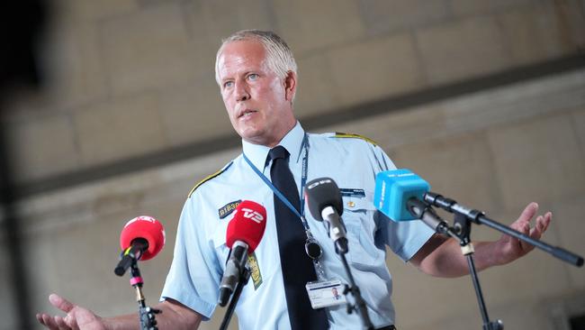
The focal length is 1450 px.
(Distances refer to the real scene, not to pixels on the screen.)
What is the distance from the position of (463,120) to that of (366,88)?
584 mm

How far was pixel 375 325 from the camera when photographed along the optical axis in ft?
12.8

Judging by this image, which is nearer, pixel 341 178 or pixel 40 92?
pixel 341 178

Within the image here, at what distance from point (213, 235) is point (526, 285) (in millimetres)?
3771

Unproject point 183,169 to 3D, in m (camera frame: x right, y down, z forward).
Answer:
(-0.61, 0.03, 8.08)

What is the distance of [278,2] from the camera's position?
27.6 ft

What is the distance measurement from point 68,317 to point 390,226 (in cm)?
127

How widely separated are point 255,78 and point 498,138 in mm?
3625

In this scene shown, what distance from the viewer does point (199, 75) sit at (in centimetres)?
837

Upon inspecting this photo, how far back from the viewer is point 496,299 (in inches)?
305

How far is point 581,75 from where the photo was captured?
793 cm

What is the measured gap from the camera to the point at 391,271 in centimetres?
783

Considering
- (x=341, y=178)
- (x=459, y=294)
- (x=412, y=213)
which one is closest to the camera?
(x=412, y=213)

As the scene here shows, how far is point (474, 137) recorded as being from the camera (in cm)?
797

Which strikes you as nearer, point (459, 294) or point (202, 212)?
point (202, 212)

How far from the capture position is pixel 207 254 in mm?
4367

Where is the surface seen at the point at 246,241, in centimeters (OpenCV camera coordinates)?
(-10, 17, 326)

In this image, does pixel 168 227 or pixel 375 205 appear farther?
pixel 168 227

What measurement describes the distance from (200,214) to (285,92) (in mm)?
542

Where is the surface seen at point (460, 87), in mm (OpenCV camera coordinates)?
(938, -435, 8102)

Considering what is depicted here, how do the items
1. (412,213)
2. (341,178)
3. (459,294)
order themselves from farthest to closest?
(459,294) → (341,178) → (412,213)

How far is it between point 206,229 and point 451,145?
12.3ft

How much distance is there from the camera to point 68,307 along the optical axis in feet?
11.6
